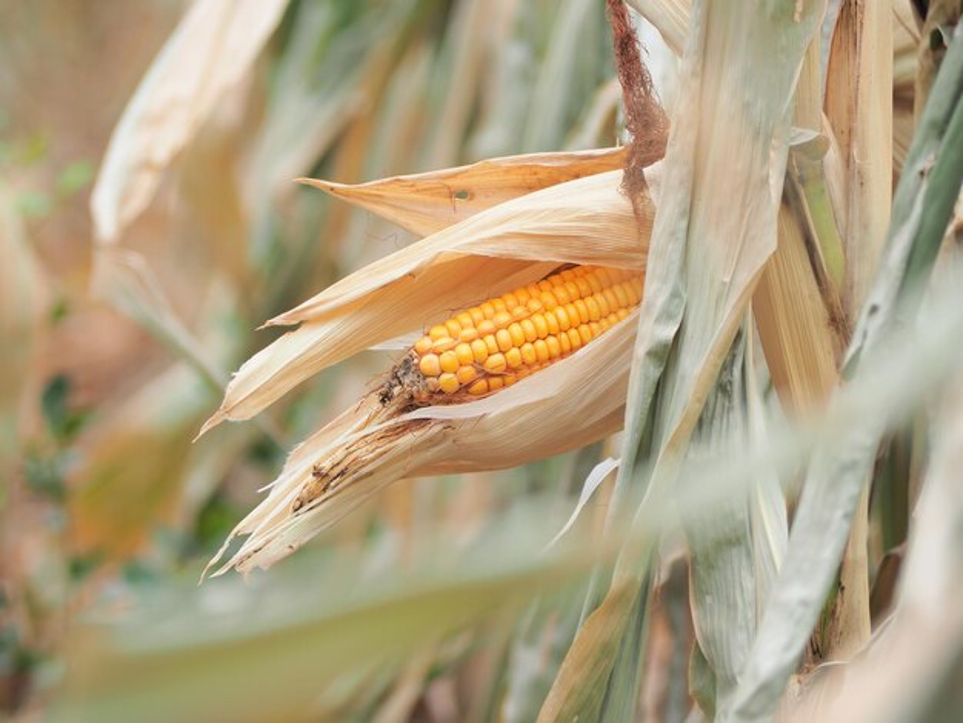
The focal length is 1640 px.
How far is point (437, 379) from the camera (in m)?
0.671
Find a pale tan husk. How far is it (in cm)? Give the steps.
Pixel: (445, 279)
Opposite edges: (205, 426), (657, 183)
Size in pixels = √((657 − 205)² + (426 − 183)²) = 513 px
Actual size ≈ 21.9 cm
Depth = focal length × actual size / size in pixels = 1640 × 21.9 / 513 = 70.0 cm
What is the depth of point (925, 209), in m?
0.578
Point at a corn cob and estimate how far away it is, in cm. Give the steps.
Pixel: (516, 334)
Opposite edges: (383, 399), (642, 276)
Size in pixels = √((642 − 383)² + (399 − 276)²) = 287 px
Actual size ≈ 11.9 cm
Depth = focal length × actual size / size in pixels = 1640 × 11.9 / 287 = 68.0 cm
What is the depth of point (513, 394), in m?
0.682
